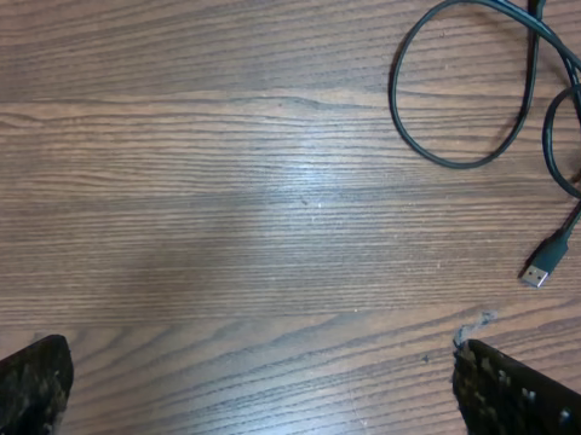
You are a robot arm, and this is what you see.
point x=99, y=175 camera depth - 26.9cm
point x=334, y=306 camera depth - 28.7cm
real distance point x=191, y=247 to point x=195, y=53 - 13.8cm
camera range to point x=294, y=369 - 28.4cm
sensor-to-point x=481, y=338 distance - 29.8cm
